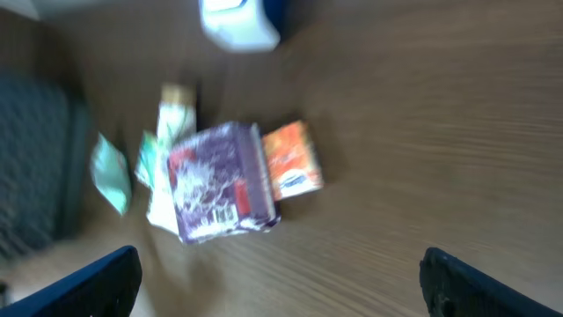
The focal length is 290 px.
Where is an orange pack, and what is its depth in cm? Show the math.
Location: (296, 176)
Endpoints: (282, 127), (300, 194)
Size in the image = √((300 − 282)² + (194 − 127)²) = 69 px
True size ≈ 7.7 cm
Depth = focal length × true size ÷ size in the image = 290 × 7.7 ÷ 69 = 32.4 cm
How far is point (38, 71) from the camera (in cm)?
80.5
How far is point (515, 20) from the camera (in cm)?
23.4
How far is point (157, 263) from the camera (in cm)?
46.6
